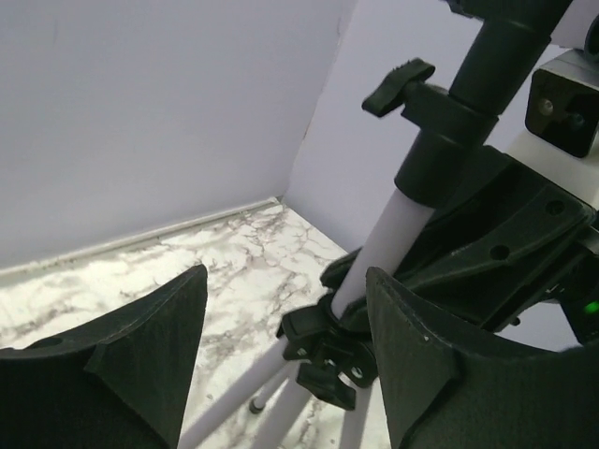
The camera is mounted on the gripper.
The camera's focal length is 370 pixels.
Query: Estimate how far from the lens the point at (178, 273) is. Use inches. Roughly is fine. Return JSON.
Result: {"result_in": 24}
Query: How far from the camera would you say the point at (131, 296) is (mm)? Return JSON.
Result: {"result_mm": 538}
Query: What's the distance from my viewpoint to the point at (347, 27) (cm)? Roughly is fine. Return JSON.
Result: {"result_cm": 74}
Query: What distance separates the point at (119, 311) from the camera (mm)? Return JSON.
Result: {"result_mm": 98}
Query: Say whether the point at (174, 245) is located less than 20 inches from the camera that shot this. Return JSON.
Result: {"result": false}
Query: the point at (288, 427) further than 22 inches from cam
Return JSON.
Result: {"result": false}
